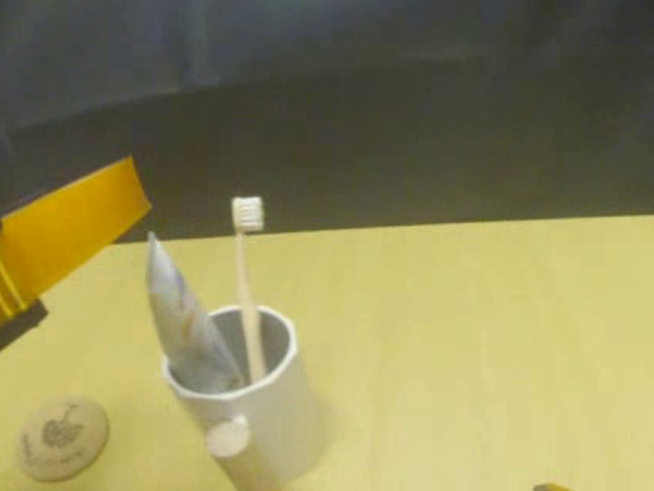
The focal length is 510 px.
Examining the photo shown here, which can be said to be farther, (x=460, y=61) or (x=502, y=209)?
(x=502, y=209)

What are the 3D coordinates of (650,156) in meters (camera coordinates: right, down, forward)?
(0.361, -0.121, 0.474)

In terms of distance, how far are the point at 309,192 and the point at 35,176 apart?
1.307 feet

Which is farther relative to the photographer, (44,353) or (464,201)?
(464,201)

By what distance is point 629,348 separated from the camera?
33.7cm

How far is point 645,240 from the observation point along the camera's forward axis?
46.1 centimetres

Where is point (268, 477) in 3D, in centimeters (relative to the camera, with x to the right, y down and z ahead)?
(-3.3, 13.0, 22.4)

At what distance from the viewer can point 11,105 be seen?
56.8 cm

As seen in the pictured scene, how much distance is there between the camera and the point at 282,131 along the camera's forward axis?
52.9 centimetres

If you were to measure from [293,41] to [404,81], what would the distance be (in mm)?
124

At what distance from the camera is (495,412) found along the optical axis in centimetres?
31.6

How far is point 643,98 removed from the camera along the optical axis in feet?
1.44

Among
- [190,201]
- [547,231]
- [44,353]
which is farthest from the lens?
[190,201]

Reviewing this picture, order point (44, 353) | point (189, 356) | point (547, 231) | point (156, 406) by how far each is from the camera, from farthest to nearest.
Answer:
1. point (547, 231)
2. point (44, 353)
3. point (156, 406)
4. point (189, 356)

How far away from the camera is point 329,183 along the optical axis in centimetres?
55.3

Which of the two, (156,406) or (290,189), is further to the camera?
(290,189)

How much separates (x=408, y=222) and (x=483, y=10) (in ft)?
0.91

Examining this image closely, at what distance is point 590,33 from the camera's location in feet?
1.36

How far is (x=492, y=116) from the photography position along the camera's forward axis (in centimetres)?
48.3

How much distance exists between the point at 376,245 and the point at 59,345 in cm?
36.0

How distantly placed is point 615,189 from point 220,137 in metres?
0.46

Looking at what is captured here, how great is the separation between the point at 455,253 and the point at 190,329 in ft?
1.07

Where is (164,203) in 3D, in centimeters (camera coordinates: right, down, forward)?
(-20.4, -6.0, 60.0)
